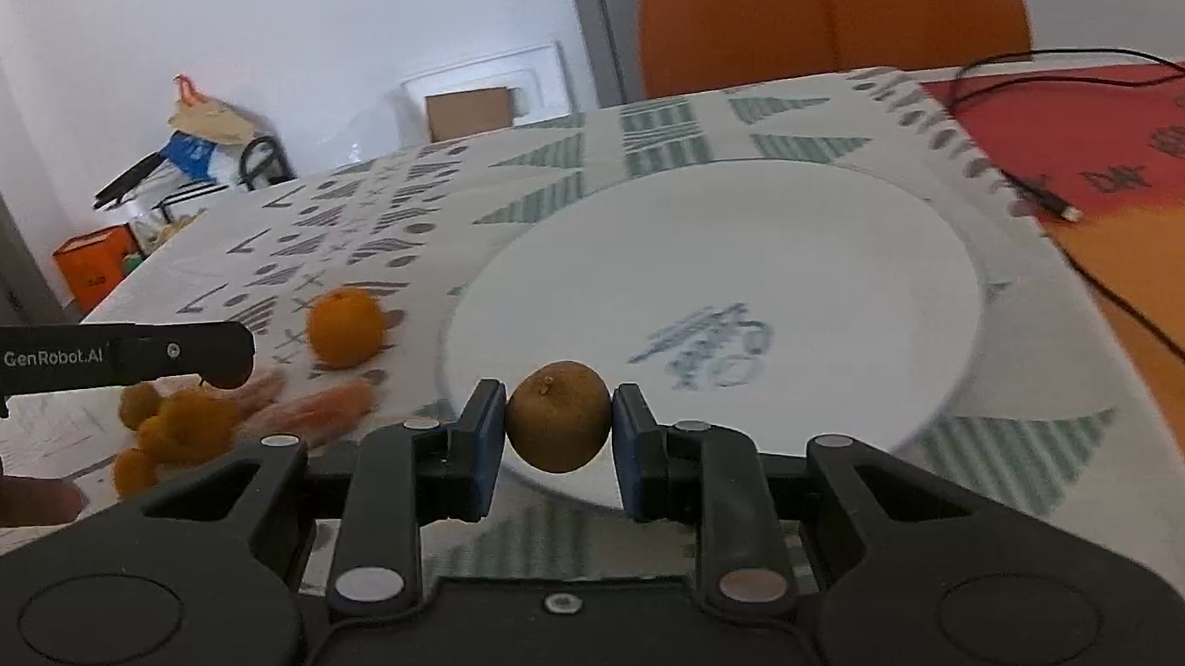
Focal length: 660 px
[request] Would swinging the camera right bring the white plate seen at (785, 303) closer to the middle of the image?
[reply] Yes
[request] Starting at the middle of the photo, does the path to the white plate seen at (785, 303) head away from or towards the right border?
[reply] Towards
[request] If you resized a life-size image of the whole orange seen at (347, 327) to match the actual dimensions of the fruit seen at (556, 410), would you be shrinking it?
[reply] Yes
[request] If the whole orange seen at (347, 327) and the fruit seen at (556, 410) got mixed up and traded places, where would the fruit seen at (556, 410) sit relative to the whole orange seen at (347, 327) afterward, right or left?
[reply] Left
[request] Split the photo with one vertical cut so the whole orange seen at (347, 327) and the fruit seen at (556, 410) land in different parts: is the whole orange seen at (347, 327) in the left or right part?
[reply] Left
